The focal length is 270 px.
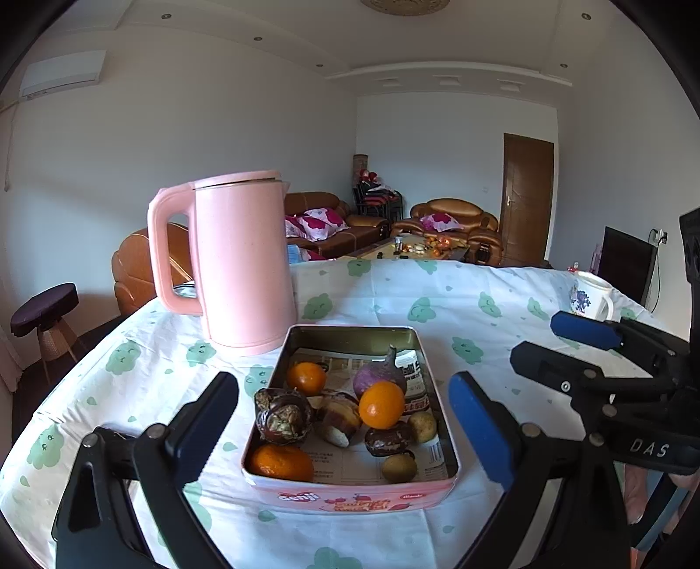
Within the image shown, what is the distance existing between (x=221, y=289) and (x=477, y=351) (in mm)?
350

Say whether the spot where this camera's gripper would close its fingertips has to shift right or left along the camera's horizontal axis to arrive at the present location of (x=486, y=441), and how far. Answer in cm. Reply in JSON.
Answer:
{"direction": "right", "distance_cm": 4.9}

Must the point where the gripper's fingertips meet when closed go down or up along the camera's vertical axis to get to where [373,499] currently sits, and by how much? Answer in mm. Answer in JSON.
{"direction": "down", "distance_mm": 97}

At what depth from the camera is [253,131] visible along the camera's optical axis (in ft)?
8.113

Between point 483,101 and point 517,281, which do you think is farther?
point 483,101

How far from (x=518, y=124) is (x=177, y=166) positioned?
4675 millimetres

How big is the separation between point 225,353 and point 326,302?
0.190m

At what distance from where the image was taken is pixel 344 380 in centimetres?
29.3

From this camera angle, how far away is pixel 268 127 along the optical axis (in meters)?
2.645

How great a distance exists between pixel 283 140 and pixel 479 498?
3.613m

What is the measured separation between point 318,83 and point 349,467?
4.443 meters

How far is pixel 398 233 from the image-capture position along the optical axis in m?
3.468

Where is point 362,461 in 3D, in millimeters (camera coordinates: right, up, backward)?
(17, -136, -196)

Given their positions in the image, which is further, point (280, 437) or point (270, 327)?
point (270, 327)

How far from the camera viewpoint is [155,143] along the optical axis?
1.603 m

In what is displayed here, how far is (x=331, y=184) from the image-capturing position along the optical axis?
155.65 inches

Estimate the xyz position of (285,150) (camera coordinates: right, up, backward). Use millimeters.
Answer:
(-732, 1895, -2982)

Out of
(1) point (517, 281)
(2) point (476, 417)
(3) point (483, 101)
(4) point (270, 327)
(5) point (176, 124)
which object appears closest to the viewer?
(2) point (476, 417)

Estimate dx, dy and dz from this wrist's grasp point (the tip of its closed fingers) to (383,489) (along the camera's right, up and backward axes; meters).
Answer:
(0.026, -0.083, -0.003)

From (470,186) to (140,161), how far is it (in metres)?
4.363

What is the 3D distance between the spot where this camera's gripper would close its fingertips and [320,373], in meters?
0.138

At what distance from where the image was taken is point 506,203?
3.481 m

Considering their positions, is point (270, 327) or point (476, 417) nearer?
point (476, 417)

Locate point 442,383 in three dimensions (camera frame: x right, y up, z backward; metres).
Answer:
(0.116, -0.097, -0.284)

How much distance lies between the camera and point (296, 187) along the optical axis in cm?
332.3

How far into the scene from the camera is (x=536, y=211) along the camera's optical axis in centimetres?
326.6

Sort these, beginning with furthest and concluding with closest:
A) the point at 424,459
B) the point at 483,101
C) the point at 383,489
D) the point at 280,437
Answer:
the point at 483,101 → the point at 424,459 → the point at 280,437 → the point at 383,489
